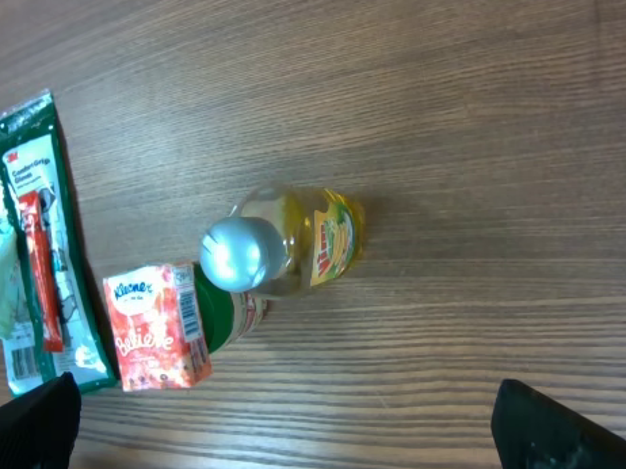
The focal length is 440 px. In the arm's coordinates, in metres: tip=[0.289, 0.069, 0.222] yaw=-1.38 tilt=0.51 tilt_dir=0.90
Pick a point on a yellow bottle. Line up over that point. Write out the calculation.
Yellow bottle: pixel (285, 244)
Spot straight below the gripper: (398, 273)
Offset right in the picture ≈ -0.035 m
Offset up in the picture ≈ 0.027 m
Picture right, in the arm's axes = (cos(yaw), sin(yaw)) = (cos(-1.38), sin(-1.38)) = (0.190, -0.982)
Picture up, in the arm's axes = (-sin(yaw), cos(yaw)) = (0.982, 0.190)
Move = offset right × picture right + offset up × picture up = -0.035 × (0.190, -0.982) + 0.027 × (0.982, 0.190) = (0.020, 0.040) m
New position = tip + move = (0.289, 0.069) + (0.020, 0.040) = (0.309, 0.109) m
Length of the move = √(0.020² + 0.040²) = 0.045 m
Lined up before moving (within 0.02 m)? 0.045 ≥ 0.02, so no
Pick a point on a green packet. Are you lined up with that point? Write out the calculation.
Green packet: pixel (16, 167)
Spot straight below the gripper: (398, 273)
Offset right in the picture ≈ -0.363 m
Offset up in the picture ≈ 0.086 m
Picture right, in the arm's axes = (cos(yaw), sin(yaw)) = (cos(-1.38), sin(-1.38)) = (0.190, -0.982)
Picture up, in the arm's axes = (-sin(yaw), cos(yaw)) = (0.982, 0.190)
Move = offset right × picture right + offset up × picture up = -0.363 × (0.190, -0.982) + 0.086 × (0.982, 0.190) = (0.015, 0.373) m
New position = tip + move = (0.289, 0.069) + (0.015, 0.373) = (0.304, 0.442) m
Length of the move = √(0.015² + 0.373²) = 0.373 m
Lined up (within 0.02 m)? 0.373 ≥ 0.02, so no
